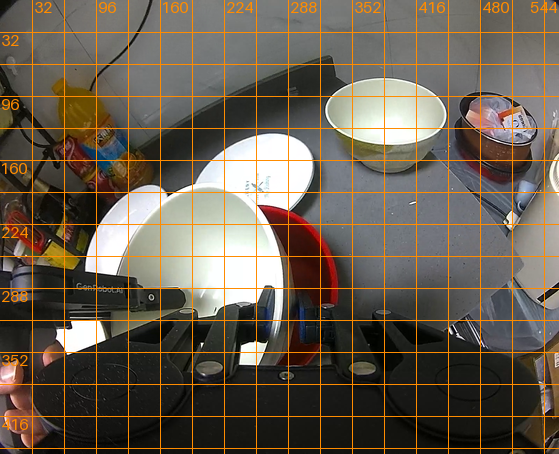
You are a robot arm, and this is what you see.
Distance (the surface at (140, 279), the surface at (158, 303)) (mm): 29
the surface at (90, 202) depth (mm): 447
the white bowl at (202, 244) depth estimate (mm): 190
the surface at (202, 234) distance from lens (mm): 185
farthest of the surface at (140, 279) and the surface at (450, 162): surface at (450, 162)
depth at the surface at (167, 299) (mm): 166
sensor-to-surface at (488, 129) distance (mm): 448
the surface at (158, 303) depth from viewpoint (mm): 158
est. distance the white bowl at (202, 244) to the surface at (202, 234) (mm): 9
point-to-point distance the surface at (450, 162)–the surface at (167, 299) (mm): 702
